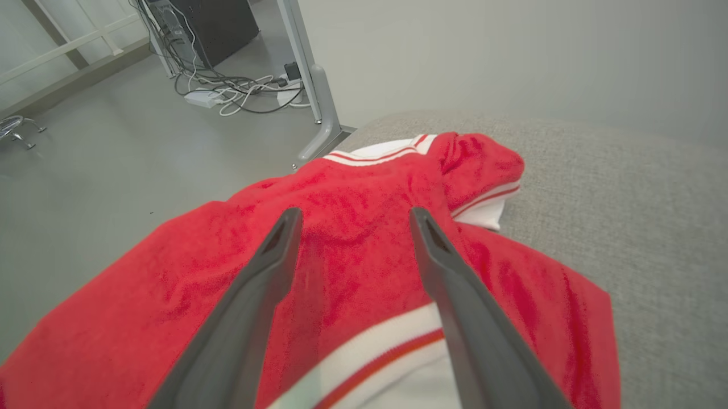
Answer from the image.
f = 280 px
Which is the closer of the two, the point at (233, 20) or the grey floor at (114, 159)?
the grey floor at (114, 159)
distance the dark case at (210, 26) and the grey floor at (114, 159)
820 millimeters
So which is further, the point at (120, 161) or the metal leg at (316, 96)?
the point at (120, 161)
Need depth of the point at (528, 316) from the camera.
109 millimeters
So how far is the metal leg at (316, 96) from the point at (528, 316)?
729 millimeters
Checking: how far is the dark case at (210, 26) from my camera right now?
1411 millimeters
